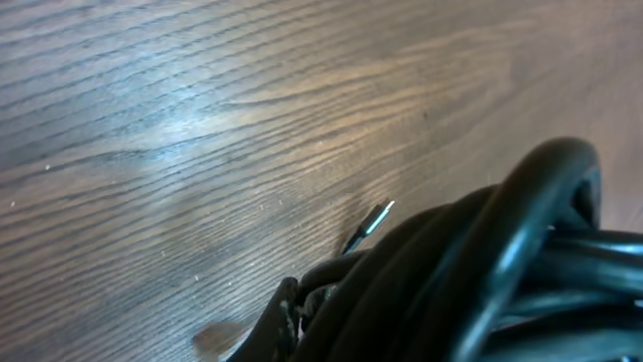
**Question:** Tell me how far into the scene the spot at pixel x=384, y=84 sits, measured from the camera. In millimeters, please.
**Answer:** 250 mm

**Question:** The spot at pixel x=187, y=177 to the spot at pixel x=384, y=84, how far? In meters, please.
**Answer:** 0.158 m

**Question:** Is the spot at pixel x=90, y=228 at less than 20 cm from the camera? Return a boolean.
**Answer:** True

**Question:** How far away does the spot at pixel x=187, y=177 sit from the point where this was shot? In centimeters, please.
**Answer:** 17.7 cm

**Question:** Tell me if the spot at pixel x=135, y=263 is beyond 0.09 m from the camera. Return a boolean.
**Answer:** True

